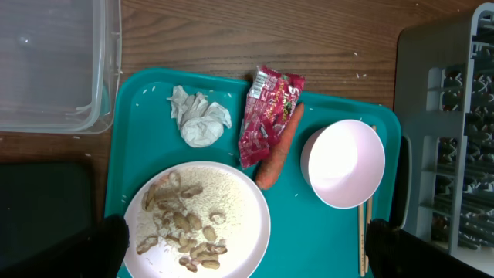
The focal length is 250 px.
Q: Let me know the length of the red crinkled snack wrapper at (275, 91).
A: 5 inches.
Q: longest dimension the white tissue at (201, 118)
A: 3 inches.
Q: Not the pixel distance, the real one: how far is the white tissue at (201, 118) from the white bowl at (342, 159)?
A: 9 inches.
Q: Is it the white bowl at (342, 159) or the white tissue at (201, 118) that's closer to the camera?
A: The white tissue.
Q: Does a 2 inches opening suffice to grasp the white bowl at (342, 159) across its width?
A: No.
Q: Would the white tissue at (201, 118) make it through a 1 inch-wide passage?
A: No.
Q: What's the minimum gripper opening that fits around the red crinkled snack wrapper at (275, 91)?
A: 2 inches.
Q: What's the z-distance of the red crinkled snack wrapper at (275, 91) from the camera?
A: 13 inches.
